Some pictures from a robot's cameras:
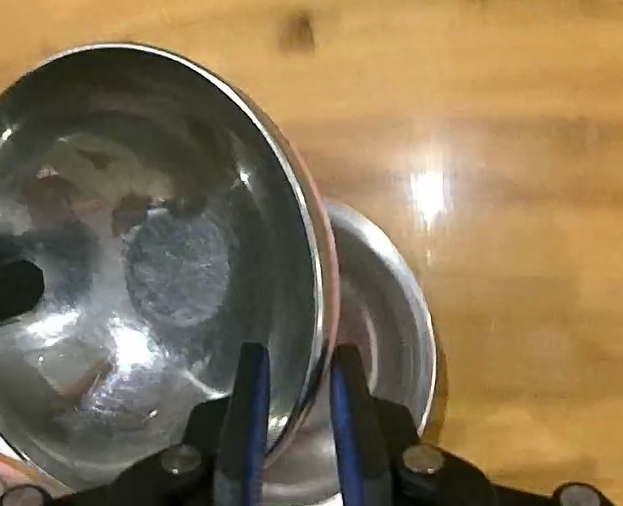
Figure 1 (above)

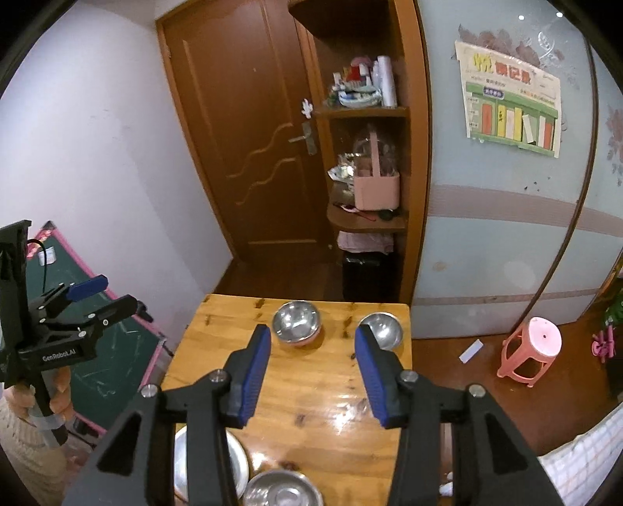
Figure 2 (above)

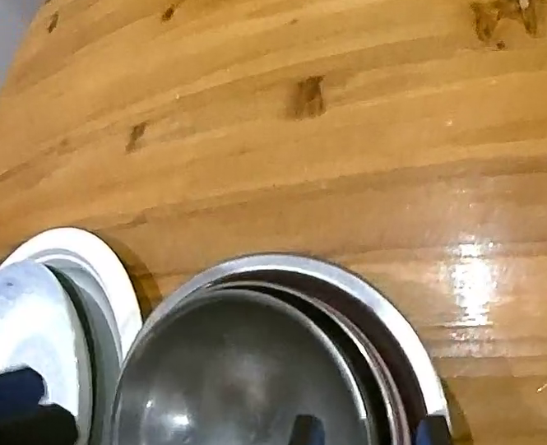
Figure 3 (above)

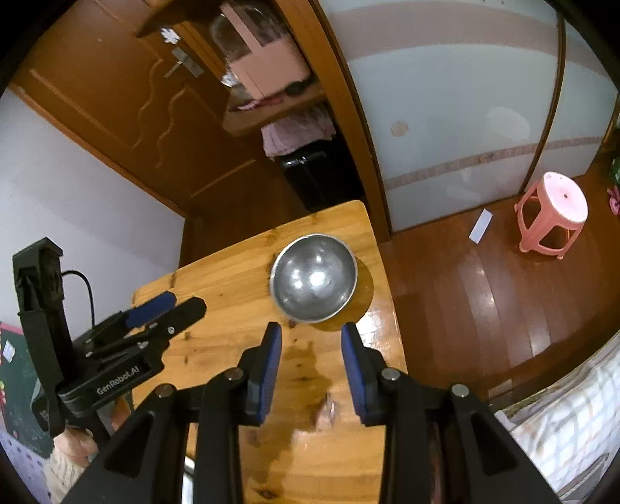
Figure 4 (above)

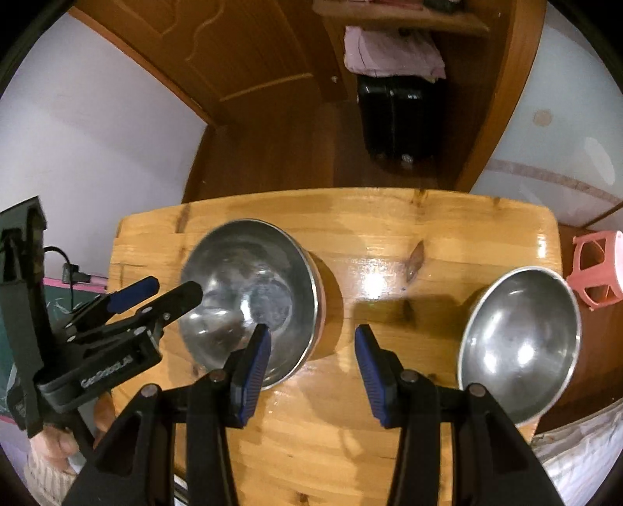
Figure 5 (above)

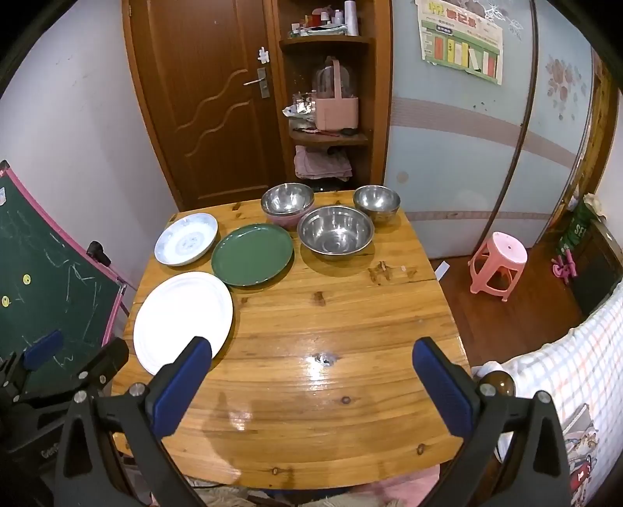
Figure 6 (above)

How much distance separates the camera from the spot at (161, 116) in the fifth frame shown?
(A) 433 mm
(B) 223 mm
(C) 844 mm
(C)

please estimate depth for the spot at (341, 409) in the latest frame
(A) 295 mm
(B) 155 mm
(A)

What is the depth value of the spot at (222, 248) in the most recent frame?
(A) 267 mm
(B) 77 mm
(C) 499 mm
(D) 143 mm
(C)

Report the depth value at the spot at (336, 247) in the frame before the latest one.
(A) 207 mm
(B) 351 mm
(A)

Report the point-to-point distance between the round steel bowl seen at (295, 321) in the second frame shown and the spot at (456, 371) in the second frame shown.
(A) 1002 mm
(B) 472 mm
(A)

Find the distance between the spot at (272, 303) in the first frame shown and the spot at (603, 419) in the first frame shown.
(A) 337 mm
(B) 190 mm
(B)

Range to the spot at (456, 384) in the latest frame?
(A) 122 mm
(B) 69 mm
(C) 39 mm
(B)

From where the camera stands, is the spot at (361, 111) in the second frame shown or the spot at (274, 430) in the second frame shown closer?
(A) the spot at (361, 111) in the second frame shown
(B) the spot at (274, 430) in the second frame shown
(B)

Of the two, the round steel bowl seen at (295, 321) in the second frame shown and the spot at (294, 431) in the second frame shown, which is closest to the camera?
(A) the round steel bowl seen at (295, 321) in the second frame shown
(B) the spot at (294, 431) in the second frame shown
(B)

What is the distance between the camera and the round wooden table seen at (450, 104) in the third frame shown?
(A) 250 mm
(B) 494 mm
(A)

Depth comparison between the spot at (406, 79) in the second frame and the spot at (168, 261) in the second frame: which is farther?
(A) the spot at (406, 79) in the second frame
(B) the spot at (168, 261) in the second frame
(B)

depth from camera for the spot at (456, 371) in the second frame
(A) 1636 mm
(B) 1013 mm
(B)

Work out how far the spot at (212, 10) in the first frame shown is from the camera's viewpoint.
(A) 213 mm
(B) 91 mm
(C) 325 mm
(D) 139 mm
(C)

